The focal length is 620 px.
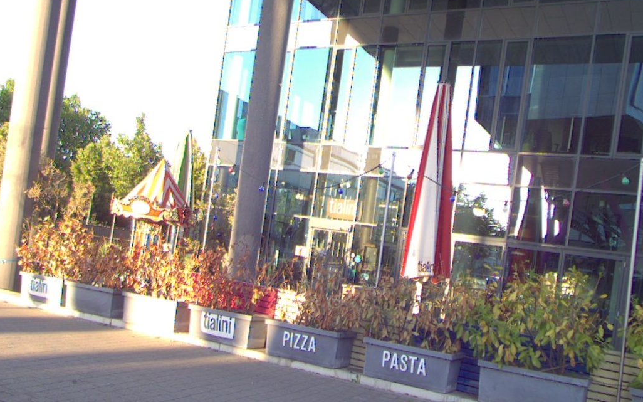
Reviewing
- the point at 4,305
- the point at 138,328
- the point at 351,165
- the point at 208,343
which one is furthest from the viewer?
the point at 351,165

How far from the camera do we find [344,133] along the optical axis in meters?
17.3

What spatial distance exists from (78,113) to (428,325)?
7469cm

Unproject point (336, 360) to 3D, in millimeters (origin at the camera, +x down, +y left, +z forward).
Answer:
(1770, -175, 7005)

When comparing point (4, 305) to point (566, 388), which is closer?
point (566, 388)

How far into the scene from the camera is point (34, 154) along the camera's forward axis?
38.0 feet

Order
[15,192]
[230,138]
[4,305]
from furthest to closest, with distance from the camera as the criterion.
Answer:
[230,138] → [15,192] → [4,305]

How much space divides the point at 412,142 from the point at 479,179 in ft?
6.59

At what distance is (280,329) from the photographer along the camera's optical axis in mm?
7336

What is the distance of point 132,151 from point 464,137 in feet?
65.9

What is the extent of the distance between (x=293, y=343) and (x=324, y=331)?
0.42 metres

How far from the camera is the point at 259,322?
777 centimetres

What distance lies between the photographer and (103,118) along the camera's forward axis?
77.8 meters

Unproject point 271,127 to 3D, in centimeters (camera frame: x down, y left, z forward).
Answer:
(-135, 99, 1210)

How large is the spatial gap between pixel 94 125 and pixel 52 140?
66.4 metres

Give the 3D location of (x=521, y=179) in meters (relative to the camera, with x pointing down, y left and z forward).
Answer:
(-0.48, -4.74, 14.89)

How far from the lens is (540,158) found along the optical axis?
1474 centimetres

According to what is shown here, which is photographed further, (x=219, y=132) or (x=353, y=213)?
(x=219, y=132)

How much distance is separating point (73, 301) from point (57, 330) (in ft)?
3.91

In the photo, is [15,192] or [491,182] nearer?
[15,192]

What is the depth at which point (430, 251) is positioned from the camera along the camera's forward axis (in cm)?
1041

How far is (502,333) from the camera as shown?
613cm

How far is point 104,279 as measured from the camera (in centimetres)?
904
